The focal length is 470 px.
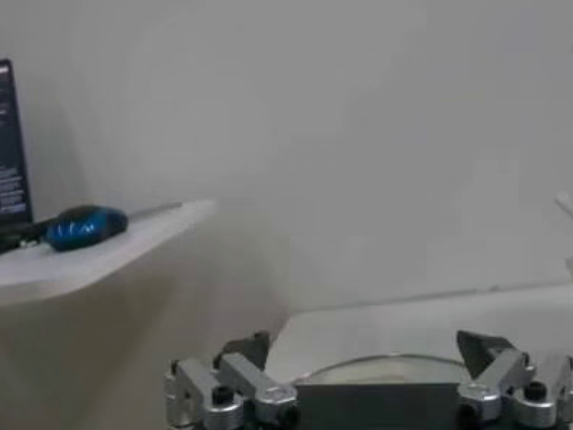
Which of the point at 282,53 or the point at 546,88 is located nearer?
the point at 546,88

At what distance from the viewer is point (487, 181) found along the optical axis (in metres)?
0.65

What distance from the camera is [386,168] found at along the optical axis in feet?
2.26

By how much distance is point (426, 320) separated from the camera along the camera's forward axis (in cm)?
63.1

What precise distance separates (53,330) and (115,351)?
12.8 cm

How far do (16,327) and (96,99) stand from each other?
472 millimetres

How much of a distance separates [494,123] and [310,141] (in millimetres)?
267

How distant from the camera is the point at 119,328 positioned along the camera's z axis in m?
0.88

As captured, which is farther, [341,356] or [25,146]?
[25,146]

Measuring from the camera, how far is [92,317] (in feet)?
2.91

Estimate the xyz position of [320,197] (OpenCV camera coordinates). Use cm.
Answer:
(5.4, -2.7, 72.5)

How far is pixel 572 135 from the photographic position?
1.995 feet

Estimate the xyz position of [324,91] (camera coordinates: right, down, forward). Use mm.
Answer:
(58, -181, 692)

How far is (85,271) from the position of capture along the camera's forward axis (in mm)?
408

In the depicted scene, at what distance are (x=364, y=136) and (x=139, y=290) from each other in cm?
47.1

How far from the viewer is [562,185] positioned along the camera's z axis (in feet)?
2.05

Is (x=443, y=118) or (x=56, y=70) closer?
(x=443, y=118)

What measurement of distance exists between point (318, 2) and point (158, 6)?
0.807 ft

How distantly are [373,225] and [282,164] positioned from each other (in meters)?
0.17

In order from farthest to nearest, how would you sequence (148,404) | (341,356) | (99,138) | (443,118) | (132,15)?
1. (148,404)
2. (99,138)
3. (132,15)
4. (443,118)
5. (341,356)

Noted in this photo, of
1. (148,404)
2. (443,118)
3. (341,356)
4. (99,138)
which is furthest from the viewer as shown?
(148,404)

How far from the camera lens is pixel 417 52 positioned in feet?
2.12

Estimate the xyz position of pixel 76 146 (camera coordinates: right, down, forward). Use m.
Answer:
(-0.343, -0.112, 0.823)
